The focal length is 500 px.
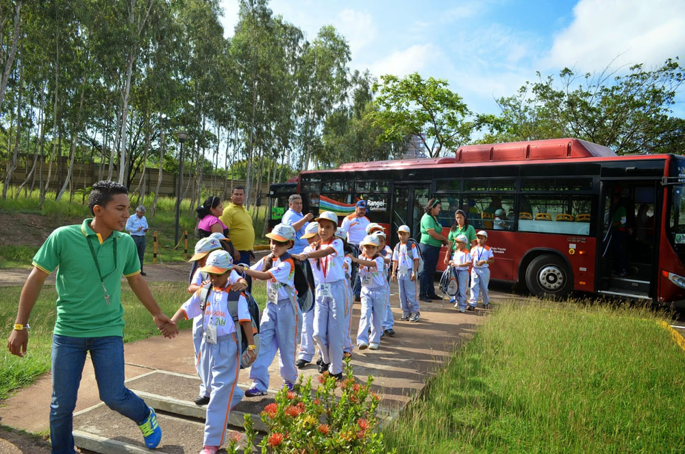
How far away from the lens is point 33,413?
4.20m

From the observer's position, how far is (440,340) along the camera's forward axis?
6.73 meters

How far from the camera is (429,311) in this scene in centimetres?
887

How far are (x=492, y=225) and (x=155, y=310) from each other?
363 inches

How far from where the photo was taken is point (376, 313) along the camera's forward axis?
600 centimetres

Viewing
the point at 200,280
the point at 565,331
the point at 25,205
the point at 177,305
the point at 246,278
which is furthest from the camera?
the point at 25,205

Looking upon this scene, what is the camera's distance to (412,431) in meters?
3.52

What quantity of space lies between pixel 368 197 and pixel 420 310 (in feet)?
18.7

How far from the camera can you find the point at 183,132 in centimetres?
1925

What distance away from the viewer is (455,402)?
4379 mm

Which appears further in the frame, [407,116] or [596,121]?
[407,116]

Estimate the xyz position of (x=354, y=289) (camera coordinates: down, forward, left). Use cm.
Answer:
(98, 790, -19)

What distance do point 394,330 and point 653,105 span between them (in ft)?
63.1

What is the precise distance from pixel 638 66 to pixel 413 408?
21.7 meters

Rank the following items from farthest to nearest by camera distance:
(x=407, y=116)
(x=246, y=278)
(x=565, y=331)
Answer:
(x=407, y=116), (x=565, y=331), (x=246, y=278)

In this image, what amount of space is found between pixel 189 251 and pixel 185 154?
13924 mm

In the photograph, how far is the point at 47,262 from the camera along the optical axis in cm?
297

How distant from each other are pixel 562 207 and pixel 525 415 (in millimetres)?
7166

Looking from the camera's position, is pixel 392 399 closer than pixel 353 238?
Yes

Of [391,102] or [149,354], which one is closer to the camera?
[149,354]

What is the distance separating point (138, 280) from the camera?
11.1ft

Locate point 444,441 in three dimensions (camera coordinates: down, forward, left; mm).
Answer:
(1520, 3529, -725)

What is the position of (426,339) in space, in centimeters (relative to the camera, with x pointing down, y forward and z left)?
(153, 680, -114)
